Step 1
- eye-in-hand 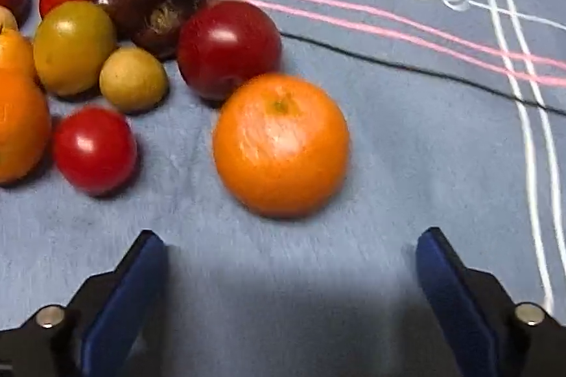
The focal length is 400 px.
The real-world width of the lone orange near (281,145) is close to 4.3 cm.
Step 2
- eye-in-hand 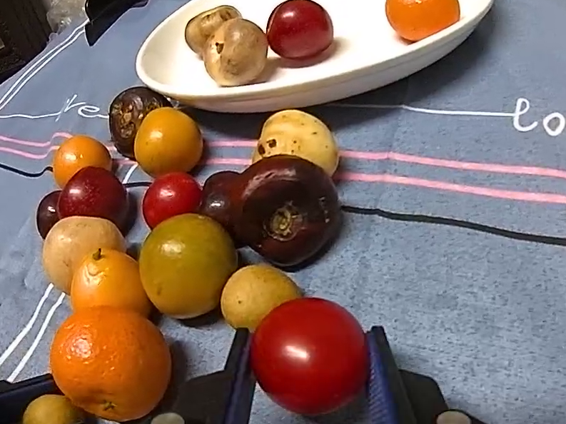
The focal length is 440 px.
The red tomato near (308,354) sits 10.2 cm from the camera.
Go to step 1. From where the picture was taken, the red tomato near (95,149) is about 12.0 cm away.
